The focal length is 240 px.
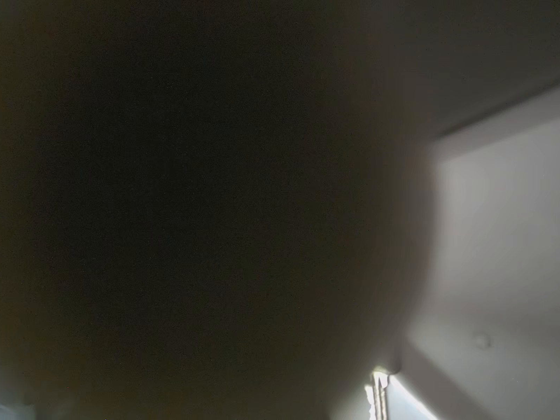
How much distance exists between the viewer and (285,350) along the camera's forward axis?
12.4 cm

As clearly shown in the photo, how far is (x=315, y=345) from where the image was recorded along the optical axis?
0.13 m

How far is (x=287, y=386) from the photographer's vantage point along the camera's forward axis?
116 millimetres

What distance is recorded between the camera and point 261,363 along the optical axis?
114 millimetres
